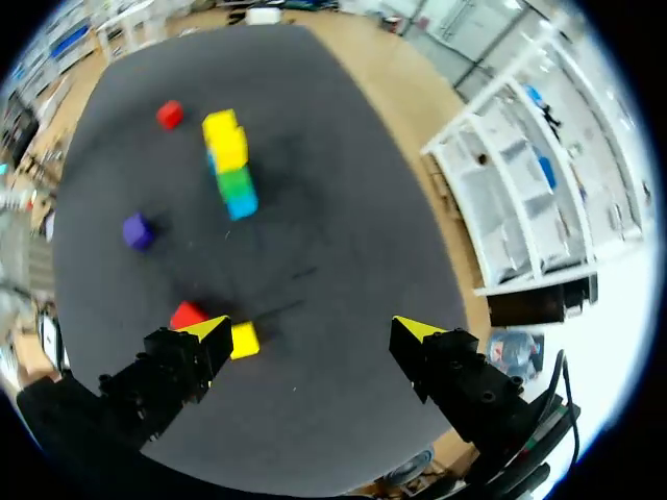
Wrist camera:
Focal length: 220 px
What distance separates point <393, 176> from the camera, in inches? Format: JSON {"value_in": 13.7}
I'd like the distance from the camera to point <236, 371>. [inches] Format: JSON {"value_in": 8.5}
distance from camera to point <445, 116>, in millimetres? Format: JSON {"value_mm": 1725}
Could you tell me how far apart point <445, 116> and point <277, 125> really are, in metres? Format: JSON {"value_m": 2.260}
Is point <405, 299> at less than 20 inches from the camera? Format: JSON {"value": true}
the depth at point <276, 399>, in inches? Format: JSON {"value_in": 8.5}
